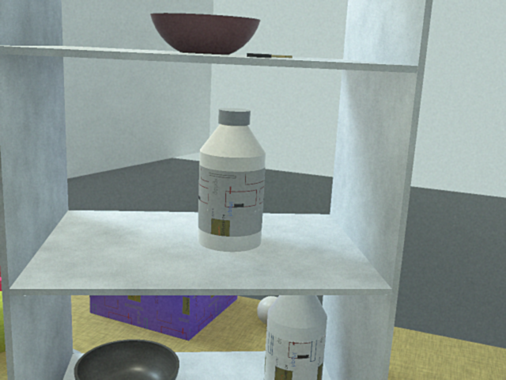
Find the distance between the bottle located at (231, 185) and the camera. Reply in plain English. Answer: Roughly 510 mm from the viewpoint.
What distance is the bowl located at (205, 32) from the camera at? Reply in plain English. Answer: Roughly 459 mm from the viewpoint.
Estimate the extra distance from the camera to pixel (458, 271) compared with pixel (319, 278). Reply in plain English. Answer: Something like 2448 mm.
